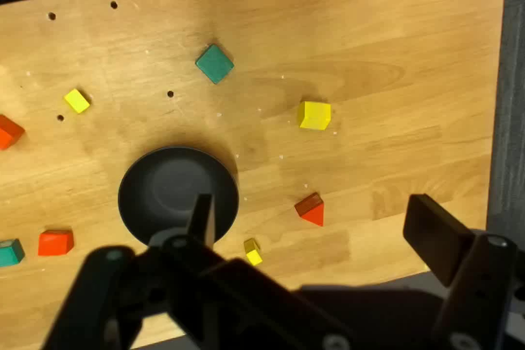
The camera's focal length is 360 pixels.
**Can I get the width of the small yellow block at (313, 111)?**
4.8 centimetres

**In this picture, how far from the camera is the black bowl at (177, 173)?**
56.1 centimetres

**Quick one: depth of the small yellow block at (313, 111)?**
52.1 centimetres

